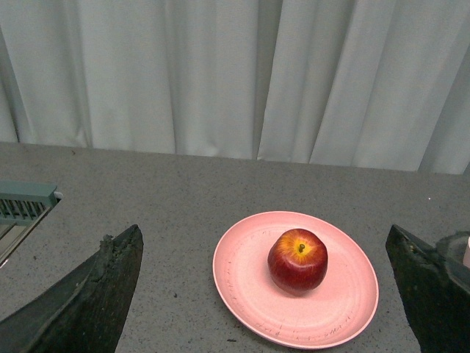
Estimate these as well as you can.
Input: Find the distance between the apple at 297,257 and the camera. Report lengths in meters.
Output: It's 0.370 meters away.
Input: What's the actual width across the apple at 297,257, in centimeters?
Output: Looks like 7.4 centimeters.
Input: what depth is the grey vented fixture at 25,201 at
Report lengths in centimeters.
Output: Around 57.9 centimeters.
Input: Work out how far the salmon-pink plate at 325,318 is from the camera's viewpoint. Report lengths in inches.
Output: It's 14.7 inches away.
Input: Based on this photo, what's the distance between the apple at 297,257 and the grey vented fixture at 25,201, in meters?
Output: I'd say 0.542 meters.
